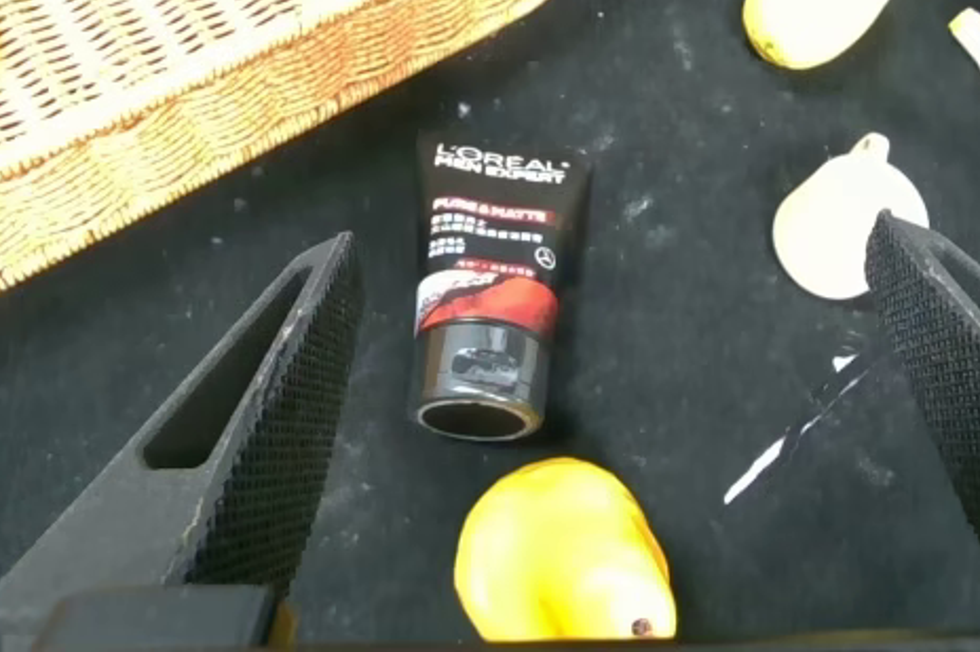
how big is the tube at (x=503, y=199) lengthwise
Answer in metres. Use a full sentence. The object referred to as the tube at (x=503, y=199) is roughly 0.122 m long.
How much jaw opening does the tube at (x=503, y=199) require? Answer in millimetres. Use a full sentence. From the image, the width of the tube at (x=503, y=199) is estimated at 52 mm.
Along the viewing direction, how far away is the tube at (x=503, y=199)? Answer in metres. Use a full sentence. Measured from the camera, the tube at (x=503, y=199) is 0.276 m away.
